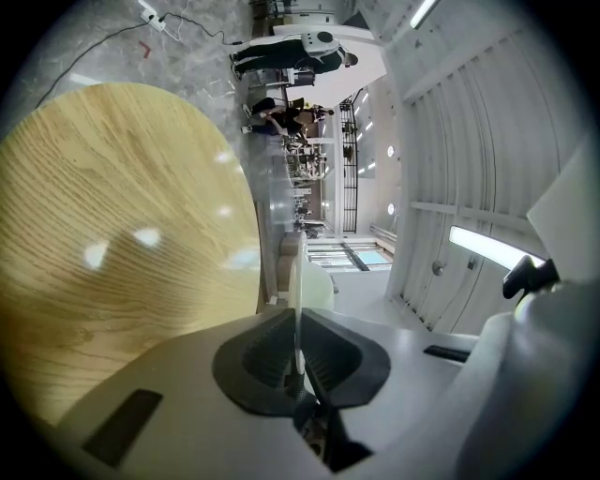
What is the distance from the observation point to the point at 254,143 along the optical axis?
1.928 meters

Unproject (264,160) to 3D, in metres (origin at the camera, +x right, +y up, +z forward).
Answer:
(-0.493, 1.240, 2.010)

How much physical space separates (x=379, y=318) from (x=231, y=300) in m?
2.761

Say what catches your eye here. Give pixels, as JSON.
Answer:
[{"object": "table", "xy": [113, 235]}]

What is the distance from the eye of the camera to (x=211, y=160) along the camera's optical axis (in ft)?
0.717

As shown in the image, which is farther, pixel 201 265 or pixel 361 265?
pixel 361 265

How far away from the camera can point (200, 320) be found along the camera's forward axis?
0.623 ft

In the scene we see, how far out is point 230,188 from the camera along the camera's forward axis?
293 mm

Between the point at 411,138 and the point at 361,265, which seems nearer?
the point at 411,138

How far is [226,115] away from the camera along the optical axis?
4.038 feet

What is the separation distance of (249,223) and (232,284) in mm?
186

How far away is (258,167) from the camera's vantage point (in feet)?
6.677

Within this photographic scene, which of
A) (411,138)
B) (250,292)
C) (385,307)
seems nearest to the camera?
(250,292)

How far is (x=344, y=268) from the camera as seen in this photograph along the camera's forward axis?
429.4 centimetres

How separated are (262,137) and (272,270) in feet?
7.326

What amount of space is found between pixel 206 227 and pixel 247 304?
26.0 centimetres

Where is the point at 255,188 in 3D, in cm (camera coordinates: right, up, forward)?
(-65.0, 81.6, 212.3)

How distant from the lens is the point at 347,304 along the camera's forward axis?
2.573 m
